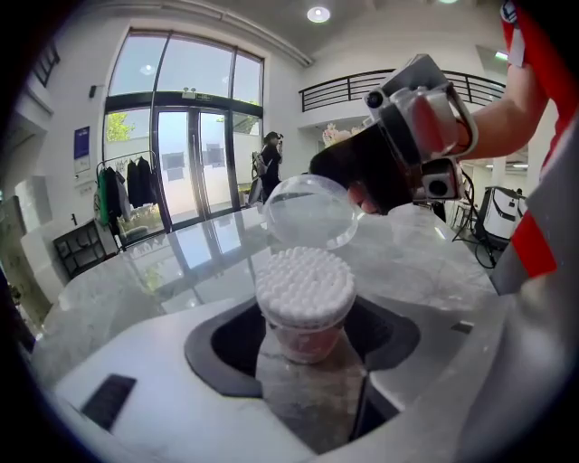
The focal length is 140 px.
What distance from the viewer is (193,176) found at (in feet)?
7.06

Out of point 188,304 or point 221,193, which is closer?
point 188,304

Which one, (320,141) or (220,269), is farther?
(320,141)

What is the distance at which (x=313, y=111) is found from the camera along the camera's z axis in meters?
3.07

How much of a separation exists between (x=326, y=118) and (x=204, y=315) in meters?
4.17

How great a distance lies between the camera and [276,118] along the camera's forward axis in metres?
2.88

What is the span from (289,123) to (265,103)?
824 mm

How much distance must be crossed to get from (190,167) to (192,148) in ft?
1.21

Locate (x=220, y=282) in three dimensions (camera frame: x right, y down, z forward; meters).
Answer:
(-0.116, 0.083, 0.182)

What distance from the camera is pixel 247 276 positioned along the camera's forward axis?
0.20 m

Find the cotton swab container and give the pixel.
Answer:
[304, 291]

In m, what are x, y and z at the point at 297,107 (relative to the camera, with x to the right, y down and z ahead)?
(0.002, -3.492, 3.179)

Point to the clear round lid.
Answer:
(310, 212)

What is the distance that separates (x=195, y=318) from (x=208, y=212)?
3010 millimetres

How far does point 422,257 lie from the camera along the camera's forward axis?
191mm

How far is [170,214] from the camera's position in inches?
78.30

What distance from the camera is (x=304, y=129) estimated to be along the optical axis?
11.972 ft

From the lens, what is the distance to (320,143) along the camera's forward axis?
4351 mm

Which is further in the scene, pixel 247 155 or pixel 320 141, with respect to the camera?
pixel 320 141
